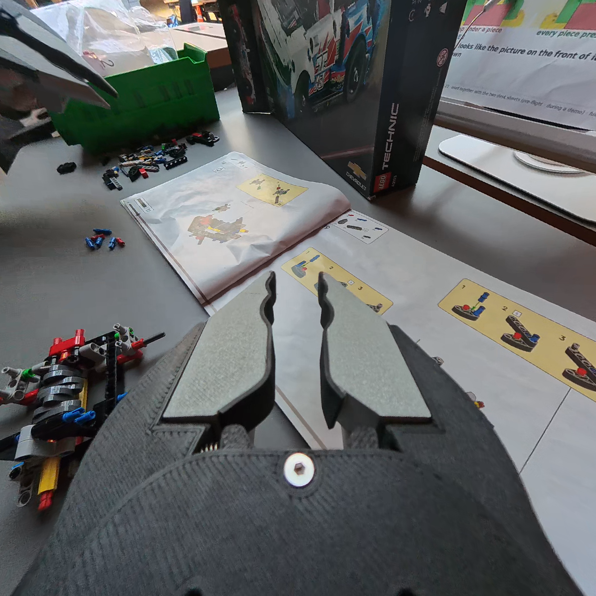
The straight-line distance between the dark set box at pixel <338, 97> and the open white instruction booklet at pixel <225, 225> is 7.6 in.
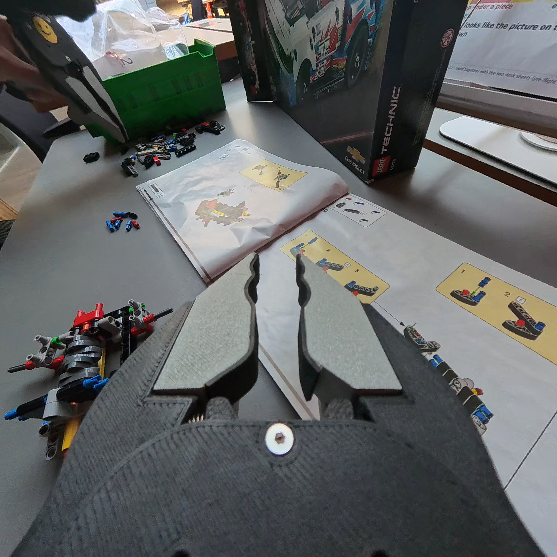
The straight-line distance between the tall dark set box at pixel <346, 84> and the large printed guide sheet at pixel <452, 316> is 10.3 in.
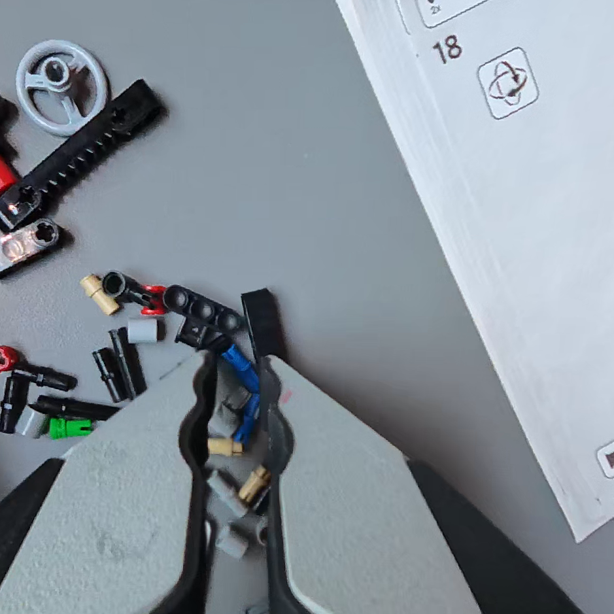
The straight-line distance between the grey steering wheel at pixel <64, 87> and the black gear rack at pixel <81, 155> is 0.6 in.
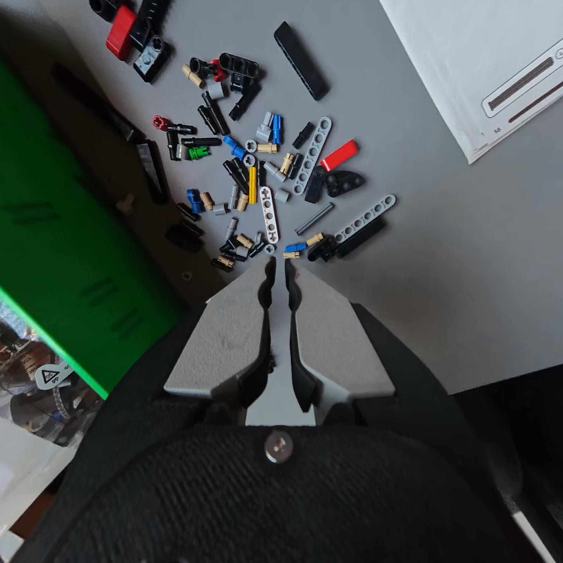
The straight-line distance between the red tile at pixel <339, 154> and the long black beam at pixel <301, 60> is 2.1 in.
